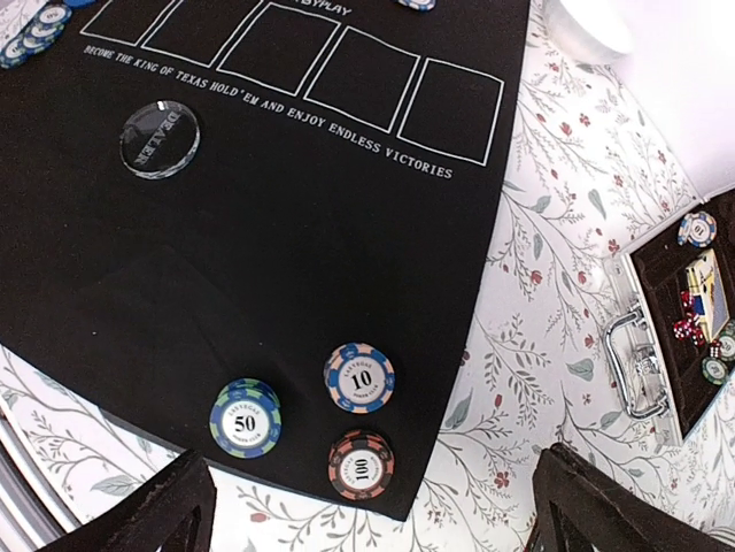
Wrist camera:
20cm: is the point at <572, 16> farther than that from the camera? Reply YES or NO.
YES

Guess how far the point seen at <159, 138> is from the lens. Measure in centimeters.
Depth: 23.6cm.

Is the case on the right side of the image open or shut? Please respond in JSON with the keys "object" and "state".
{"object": "case", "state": "open"}

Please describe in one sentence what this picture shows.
The picture shows a black poker mat with chips and a clear dealer disc on it, laid on a floral-patterned cloth beside a case holding dice, cards and more chips, with dark gripper fingers at the lower edge.

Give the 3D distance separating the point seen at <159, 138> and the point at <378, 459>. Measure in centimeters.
About 25.8cm apart.

